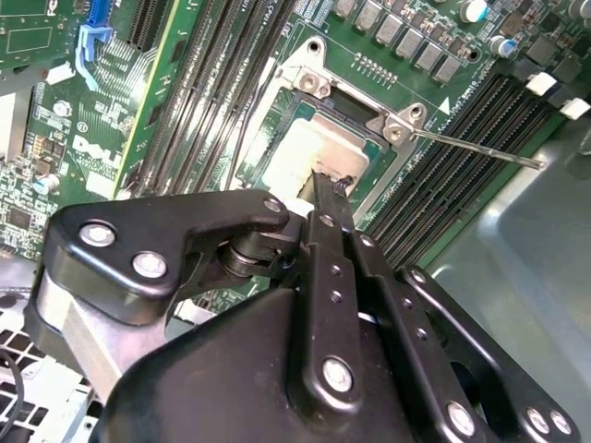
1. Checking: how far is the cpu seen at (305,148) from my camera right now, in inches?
6.9 in or so.
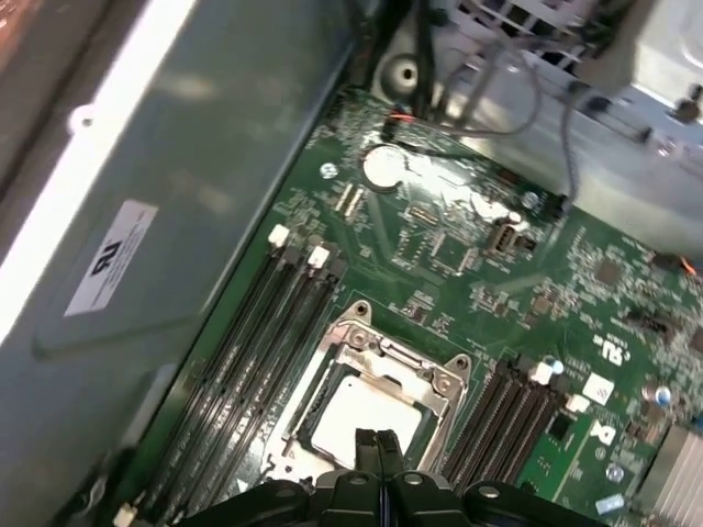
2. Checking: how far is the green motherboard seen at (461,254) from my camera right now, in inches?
8.4 in or so.
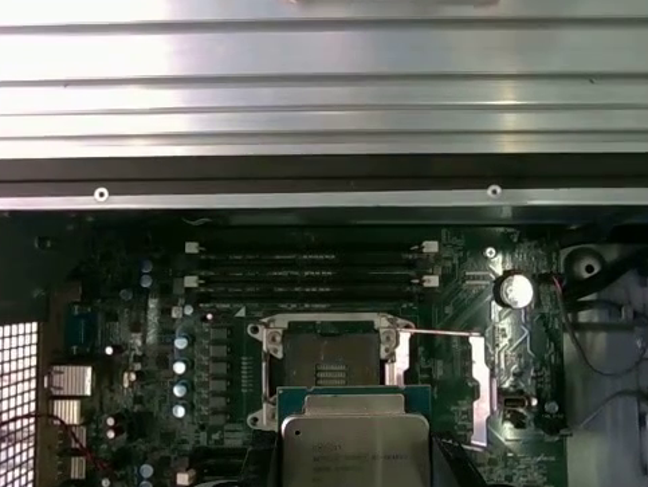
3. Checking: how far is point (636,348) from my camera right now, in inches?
13.3 in or so.
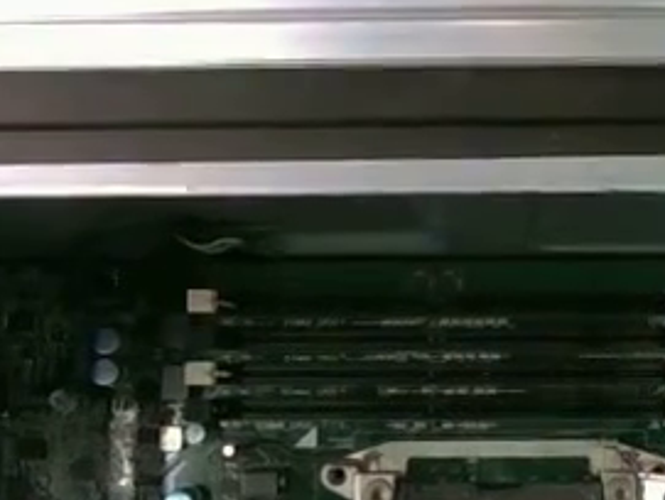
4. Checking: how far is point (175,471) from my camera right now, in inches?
11.6 in or so.
